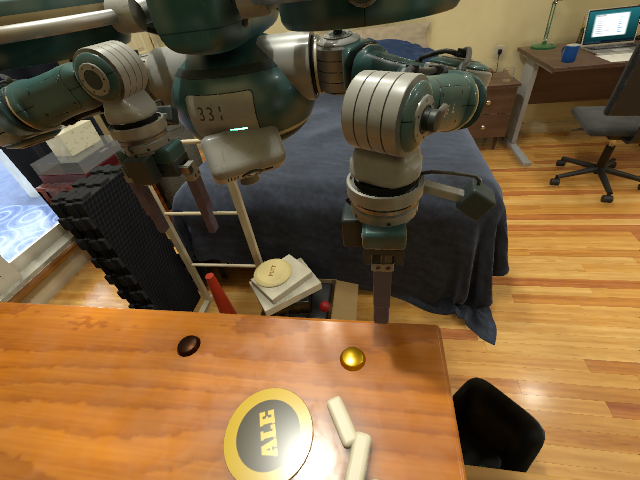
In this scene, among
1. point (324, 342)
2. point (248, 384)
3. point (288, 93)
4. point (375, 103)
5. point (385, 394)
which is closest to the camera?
point (375, 103)

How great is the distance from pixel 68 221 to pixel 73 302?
107.1cm

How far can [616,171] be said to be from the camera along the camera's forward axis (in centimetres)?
212.2

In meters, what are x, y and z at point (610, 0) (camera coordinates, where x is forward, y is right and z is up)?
(2.269, 2.122, 1.749)

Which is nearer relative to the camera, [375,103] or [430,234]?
[375,103]

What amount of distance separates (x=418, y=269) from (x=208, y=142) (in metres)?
1.210

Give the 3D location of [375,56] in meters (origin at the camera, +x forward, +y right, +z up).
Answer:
(0.472, 0.084, 0.279)

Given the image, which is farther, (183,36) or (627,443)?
(627,443)

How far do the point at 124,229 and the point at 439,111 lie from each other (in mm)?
1362

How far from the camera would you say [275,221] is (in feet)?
4.665

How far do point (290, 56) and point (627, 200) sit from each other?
101.17 inches

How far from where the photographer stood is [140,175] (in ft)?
1.350

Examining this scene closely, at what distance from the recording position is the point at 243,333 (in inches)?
16.91

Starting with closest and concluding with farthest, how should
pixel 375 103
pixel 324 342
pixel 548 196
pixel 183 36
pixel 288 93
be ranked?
pixel 375 103
pixel 324 342
pixel 183 36
pixel 288 93
pixel 548 196

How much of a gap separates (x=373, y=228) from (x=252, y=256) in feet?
4.084

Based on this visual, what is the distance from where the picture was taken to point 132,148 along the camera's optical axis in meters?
0.397

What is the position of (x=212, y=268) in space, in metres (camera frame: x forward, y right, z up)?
(1.993, -0.690, -0.183)

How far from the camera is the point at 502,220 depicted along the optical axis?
4.245 ft

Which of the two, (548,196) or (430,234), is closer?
(430,234)

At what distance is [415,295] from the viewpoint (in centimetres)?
159.7

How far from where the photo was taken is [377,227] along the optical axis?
0.926 feet

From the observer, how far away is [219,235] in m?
1.527

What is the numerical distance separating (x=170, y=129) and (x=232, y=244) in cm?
100.5
